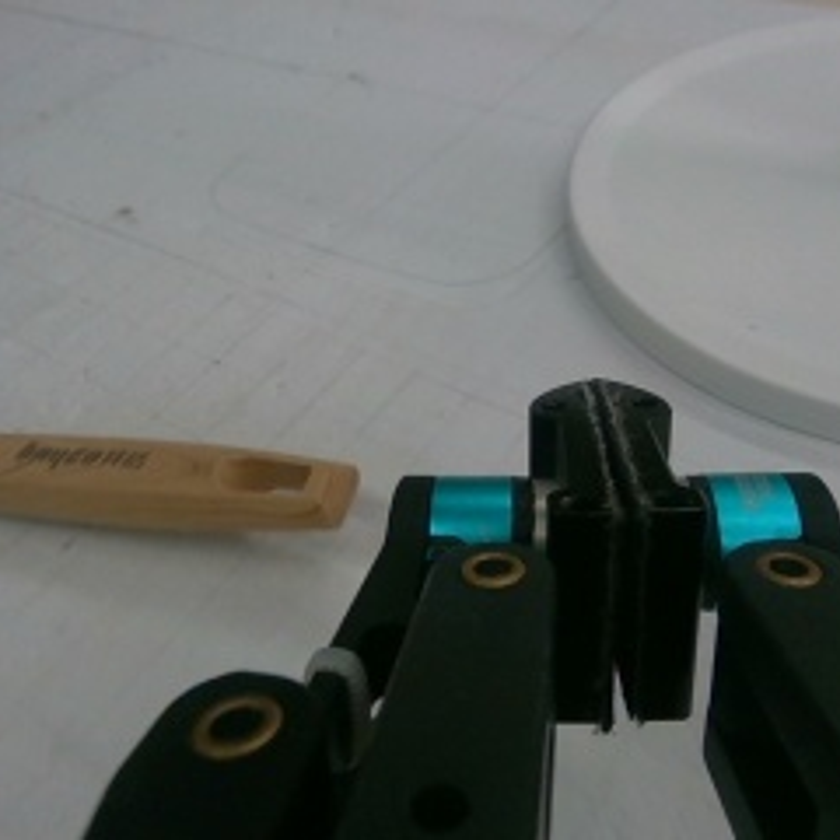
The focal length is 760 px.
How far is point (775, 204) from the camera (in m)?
0.228
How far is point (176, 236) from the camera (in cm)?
27.5
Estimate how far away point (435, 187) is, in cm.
27.5
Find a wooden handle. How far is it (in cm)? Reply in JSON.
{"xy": [120, 481], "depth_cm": 17.5}
